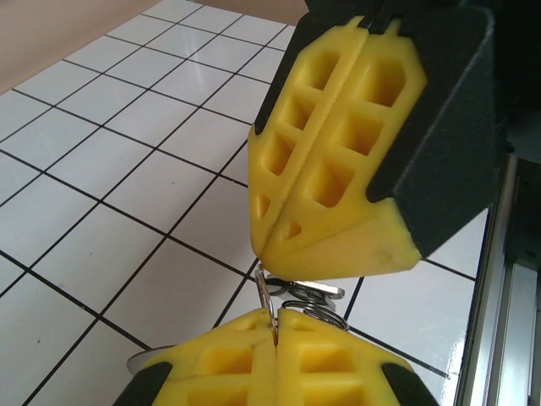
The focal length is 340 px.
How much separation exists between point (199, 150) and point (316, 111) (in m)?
0.372

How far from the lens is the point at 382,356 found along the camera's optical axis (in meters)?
0.067

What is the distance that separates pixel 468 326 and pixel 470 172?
27.8 centimetres

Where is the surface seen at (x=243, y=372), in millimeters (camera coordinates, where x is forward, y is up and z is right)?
(74, -37, -6)

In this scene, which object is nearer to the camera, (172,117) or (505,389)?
(505,389)

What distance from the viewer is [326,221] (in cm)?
7.6

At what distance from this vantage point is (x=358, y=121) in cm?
7.6

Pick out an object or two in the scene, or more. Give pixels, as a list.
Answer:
- keyring (263, 293)
- flat grey key (308, 293)

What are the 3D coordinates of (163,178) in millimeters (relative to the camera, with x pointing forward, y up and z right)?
(409, 32, -129)

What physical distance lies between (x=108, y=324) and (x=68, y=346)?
35 mm

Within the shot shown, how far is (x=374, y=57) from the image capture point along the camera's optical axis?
7.5 centimetres

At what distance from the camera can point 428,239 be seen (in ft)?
0.275

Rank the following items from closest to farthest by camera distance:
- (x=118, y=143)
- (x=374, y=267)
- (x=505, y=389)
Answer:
1. (x=374, y=267)
2. (x=505, y=389)
3. (x=118, y=143)

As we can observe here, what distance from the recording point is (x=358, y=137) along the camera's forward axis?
79 millimetres

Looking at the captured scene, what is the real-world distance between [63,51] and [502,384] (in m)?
0.771

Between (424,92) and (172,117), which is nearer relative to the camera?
(424,92)

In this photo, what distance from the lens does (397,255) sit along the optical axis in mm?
81

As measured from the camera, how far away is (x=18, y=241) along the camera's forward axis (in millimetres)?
358
